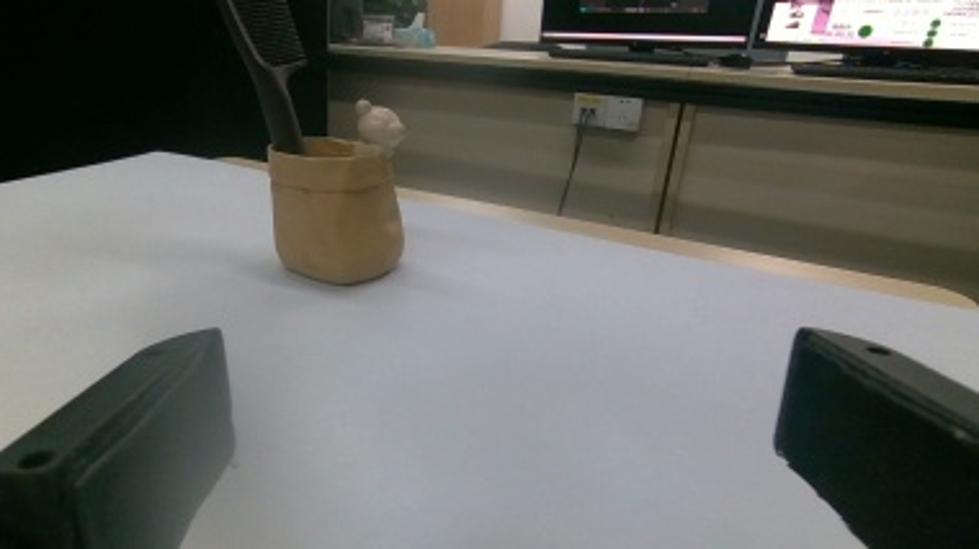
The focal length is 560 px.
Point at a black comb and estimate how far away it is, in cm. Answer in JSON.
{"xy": [253, 32], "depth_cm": 31.4}
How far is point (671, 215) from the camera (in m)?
1.469
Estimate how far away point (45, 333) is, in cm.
29.0
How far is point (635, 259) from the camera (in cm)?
40.4
